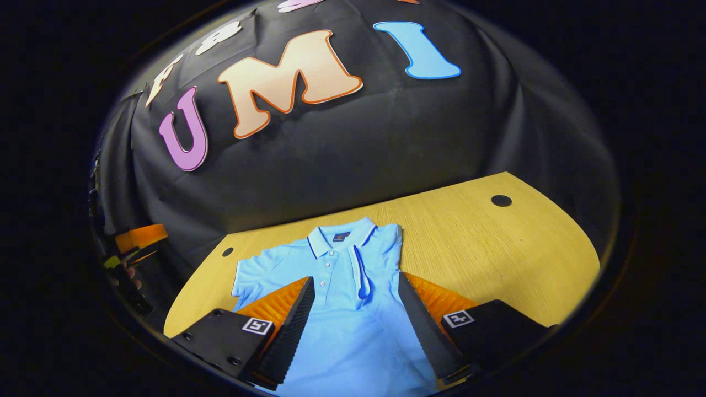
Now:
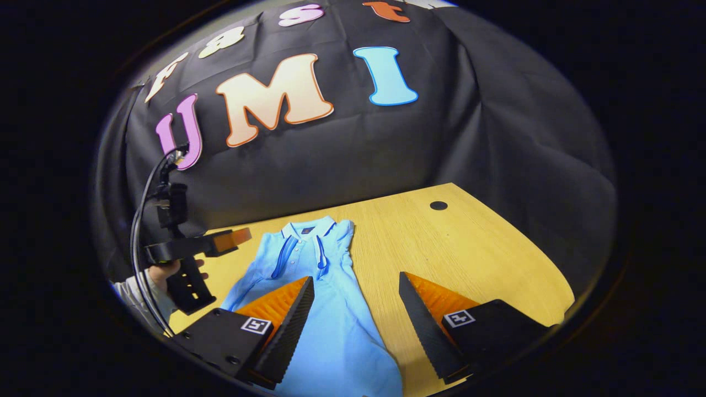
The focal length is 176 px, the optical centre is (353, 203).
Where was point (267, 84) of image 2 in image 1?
[275, 63]
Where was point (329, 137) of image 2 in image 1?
[361, 116]
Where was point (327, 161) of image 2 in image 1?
[361, 148]
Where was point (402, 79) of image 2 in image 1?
[438, 52]
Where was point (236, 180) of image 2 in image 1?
[250, 178]
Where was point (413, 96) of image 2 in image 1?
[456, 70]
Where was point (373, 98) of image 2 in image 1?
[409, 71]
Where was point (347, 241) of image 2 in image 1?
[396, 255]
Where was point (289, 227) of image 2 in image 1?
[317, 233]
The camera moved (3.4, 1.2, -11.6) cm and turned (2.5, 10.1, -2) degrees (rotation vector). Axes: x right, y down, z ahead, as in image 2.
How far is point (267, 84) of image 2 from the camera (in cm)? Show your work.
In image 1: (275, 63)
Lens distortion: too large to triangulate
Estimated depth ≈ 36.9 cm
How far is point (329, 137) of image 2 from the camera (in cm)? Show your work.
In image 1: (361, 116)
Lens distortion: too large to triangulate
Estimated depth ≈ 49.1 cm
